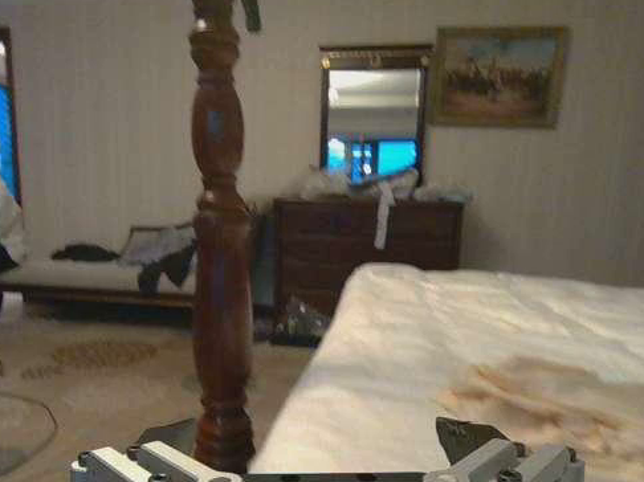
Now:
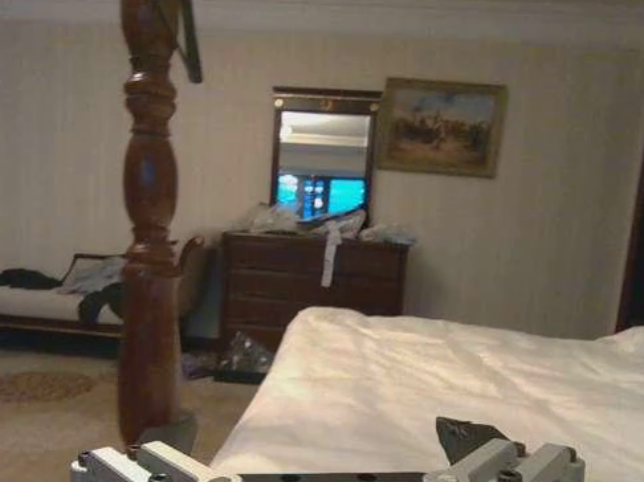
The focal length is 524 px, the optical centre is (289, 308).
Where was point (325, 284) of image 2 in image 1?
[378, 245]
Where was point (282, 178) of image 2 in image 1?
[331, 142]
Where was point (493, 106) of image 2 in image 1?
[554, 50]
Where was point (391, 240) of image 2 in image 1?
[446, 198]
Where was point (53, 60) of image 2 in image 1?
[101, 35]
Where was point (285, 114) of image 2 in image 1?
[333, 74]
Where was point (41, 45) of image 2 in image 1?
[89, 22]
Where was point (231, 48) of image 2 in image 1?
[275, 9]
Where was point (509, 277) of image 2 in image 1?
[572, 232]
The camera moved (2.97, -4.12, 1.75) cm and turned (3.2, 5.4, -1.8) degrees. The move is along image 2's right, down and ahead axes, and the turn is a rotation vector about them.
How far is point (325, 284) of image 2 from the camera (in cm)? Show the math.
In image 1: (378, 245)
Lens distortion: small
Without the rotation = (378, 245) rotated by (-3.2, -5.4, 1.8) degrees = (329, 277)
Disparity in y = 277 − 284 = -7 px, too small to triangulate
Estimated depth ≈ 330.5 cm
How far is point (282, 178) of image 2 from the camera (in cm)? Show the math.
In image 1: (331, 142)
Lens distortion: small
Without the rotation = (331, 142) rotated by (-3.2, -5.4, 1.8) degrees = (286, 175)
Disparity in x = 286 − 282 = 4 px, too small to triangulate
Estimated depth ≈ 372.5 cm
